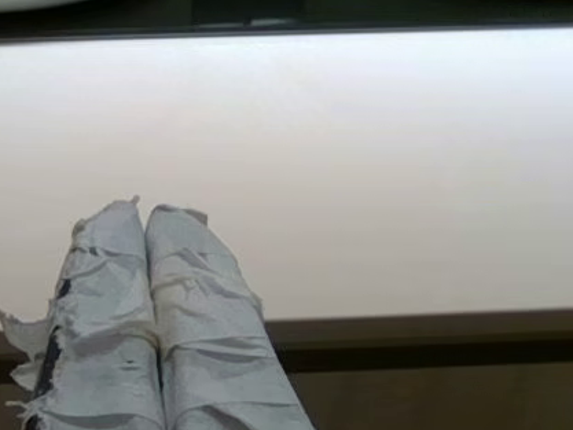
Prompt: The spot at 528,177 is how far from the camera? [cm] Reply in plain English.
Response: Around 54.4 centimeters.

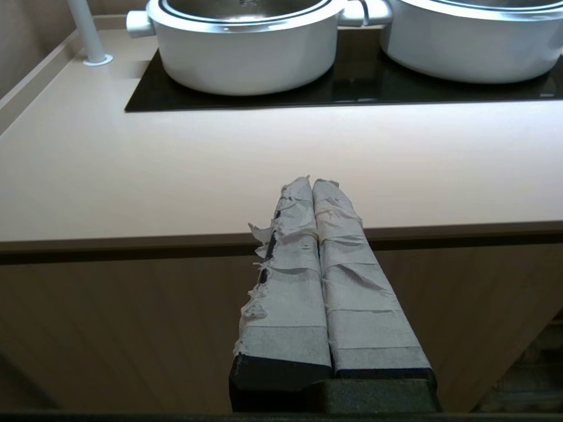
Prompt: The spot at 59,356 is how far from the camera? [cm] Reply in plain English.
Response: Around 57.8 centimeters.

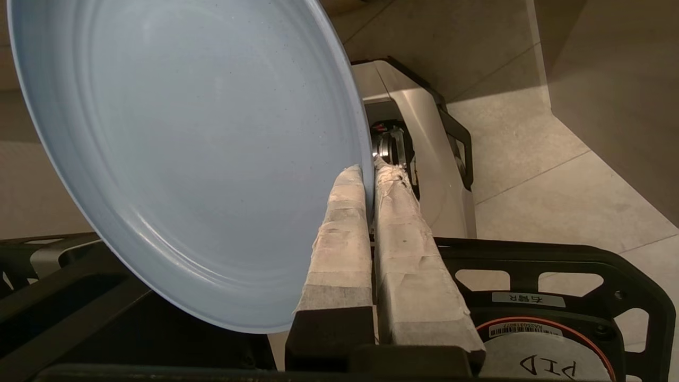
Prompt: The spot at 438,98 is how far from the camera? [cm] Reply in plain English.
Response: Around 85.5 centimeters.

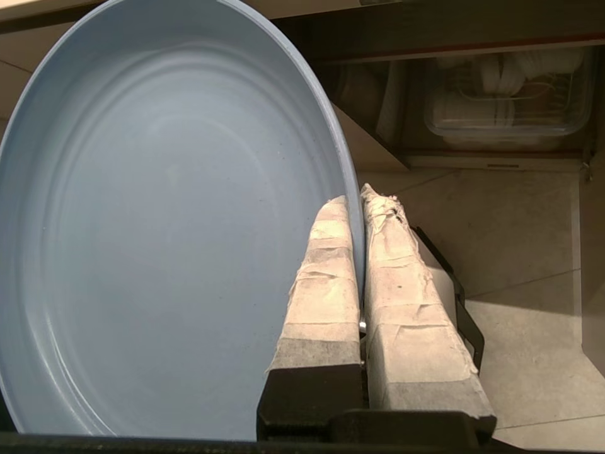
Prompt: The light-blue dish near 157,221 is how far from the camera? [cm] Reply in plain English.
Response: Around 19.7 centimeters.

